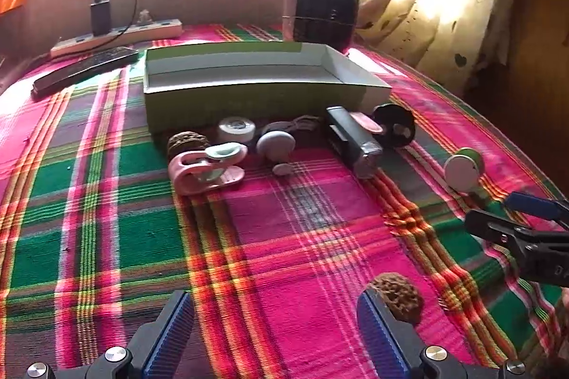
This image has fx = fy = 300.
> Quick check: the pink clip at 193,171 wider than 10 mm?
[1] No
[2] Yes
[2] Yes
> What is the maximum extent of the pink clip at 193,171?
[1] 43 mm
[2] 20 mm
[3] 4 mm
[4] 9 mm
[1] 43 mm
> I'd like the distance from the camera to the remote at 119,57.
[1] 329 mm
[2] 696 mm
[1] 329 mm
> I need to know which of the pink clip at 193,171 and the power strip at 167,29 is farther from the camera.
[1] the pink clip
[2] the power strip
[2] the power strip
